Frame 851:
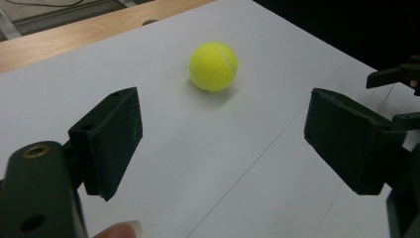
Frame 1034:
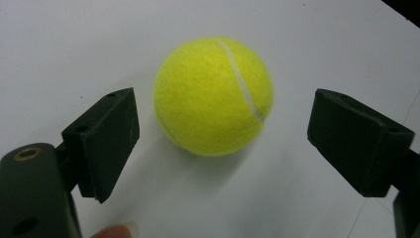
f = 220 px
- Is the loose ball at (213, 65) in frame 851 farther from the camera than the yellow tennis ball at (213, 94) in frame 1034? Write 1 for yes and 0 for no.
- 1
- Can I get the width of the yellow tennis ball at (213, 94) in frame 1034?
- Around 6.0cm
